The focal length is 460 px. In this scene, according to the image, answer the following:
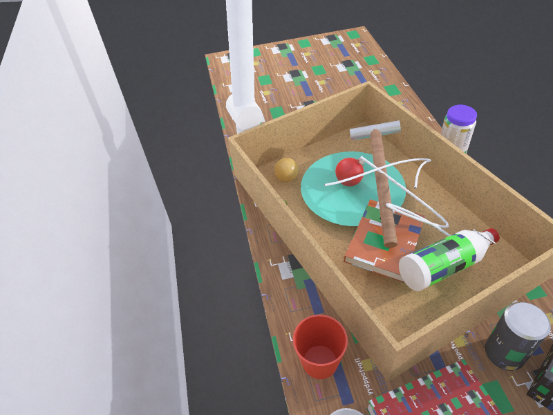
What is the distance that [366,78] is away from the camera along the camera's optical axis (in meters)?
1.386

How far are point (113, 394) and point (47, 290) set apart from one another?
292mm

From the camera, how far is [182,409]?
147.1 cm

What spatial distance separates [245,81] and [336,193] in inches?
12.84

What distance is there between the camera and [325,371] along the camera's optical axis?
0.752 m

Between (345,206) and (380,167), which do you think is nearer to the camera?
(380,167)

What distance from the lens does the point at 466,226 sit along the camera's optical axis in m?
0.986

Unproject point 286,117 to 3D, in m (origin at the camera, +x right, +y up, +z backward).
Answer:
(0.024, 0.214, -1.093)

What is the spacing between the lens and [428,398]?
2.381 ft

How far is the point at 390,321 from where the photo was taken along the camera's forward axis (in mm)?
852

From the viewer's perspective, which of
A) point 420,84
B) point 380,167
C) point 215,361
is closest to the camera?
point 380,167

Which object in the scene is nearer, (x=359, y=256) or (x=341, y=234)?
(x=359, y=256)

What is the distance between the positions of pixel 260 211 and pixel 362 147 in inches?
12.82

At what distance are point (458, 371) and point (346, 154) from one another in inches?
22.34

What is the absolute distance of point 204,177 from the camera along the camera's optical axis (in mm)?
2327

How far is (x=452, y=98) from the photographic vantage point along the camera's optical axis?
2.620 m

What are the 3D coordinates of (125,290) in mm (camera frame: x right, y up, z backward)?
(-357, -196, -1089)
